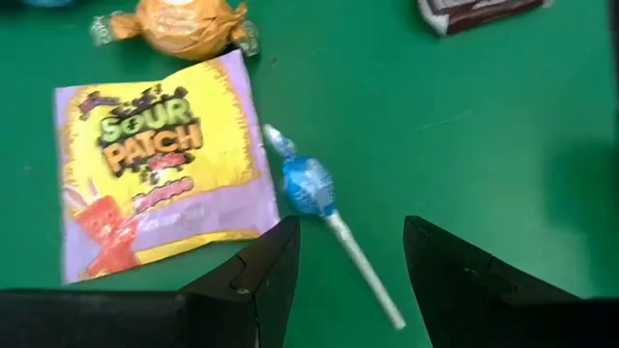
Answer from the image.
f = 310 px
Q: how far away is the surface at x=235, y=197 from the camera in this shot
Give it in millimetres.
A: Approximately 126 millimetres.
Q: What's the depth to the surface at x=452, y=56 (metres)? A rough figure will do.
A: Approximately 0.17 metres.
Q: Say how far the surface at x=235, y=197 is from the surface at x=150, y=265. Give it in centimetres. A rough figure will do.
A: Approximately 4 centimetres.
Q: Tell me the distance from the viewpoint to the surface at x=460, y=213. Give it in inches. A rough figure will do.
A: Approximately 6 inches.
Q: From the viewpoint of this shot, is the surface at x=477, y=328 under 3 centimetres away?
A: No.
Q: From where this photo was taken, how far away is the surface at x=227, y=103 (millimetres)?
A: Approximately 133 millimetres.
